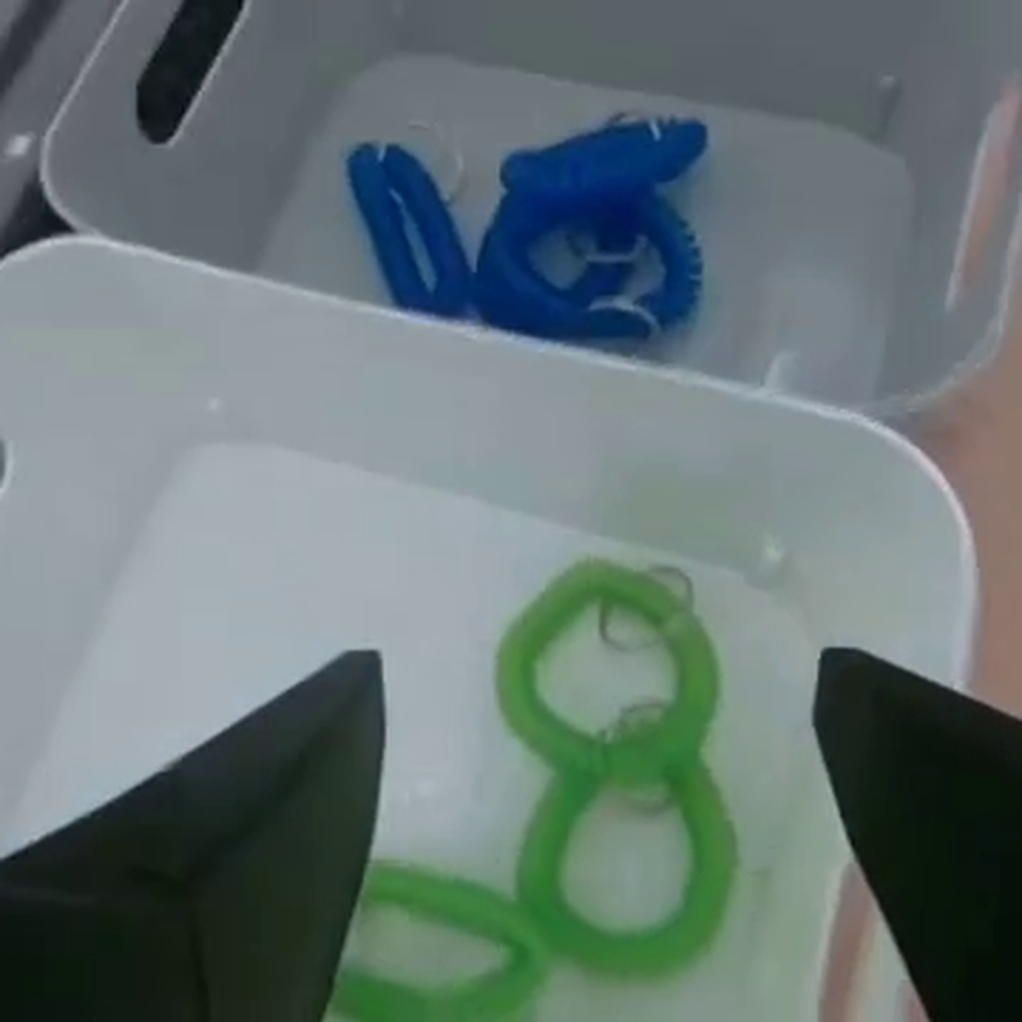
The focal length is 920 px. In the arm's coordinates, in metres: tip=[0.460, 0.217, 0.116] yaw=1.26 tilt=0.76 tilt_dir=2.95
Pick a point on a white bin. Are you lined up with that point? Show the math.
White bin: pixel (850, 202)
Spot straight below the gripper: (608, 785)
Gap right in the picture ≈ 0.071 m
Gap up in the picture ≈ 0.148 m
Picture right, in the arm's axes = (cos(yaw), sin(yaw)) = (cos(1.26), sin(1.26)) = (0.306, 0.952)
Picture up, in the arm's axes = (-sin(yaw), cos(yaw)) = (-0.952, 0.306)
Move = gap right * picture right + gap up * picture up = 0.071 * (0.306, 0.952) + 0.148 * (-0.952, 0.306) = (-0.119, 0.113) m
Goal = tip + move = (0.460, 0.217) + (-0.119, 0.113) = (0.341, 0.330) m
Length of the move = sqrt((-0.119)^2 + 0.113^2) = 0.164 m
Lined up (within 0.02 m)? 0.164 >= 0.02, so no
